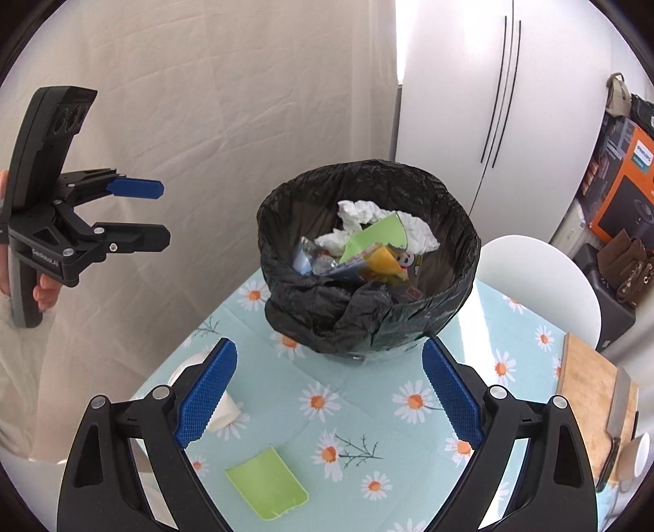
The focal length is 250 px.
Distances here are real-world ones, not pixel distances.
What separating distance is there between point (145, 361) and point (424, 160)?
1.485 metres

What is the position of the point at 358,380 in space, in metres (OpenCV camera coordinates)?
(0.045, 0.149, 0.323)

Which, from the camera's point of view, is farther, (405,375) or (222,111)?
(222,111)

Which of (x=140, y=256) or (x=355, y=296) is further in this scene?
(x=140, y=256)

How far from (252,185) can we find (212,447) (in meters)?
0.587

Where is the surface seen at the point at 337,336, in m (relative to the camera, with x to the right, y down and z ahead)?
(0.008, 0.047, 0.182)

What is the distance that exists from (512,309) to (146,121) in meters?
0.753

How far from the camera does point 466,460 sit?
0.229 m

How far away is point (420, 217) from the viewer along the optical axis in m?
0.346

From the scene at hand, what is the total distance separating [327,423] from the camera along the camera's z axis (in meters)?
0.286

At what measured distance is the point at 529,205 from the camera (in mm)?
932

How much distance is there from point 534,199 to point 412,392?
1207 mm

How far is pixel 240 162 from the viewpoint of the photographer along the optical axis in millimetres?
538

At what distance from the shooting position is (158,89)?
283 millimetres

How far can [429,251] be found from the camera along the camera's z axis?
0.340 m

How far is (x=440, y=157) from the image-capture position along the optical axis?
111.6 centimetres

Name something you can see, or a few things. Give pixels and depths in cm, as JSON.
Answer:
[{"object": "bin", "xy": [368, 262], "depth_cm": 27.6}]

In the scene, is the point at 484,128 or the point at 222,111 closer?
the point at 222,111
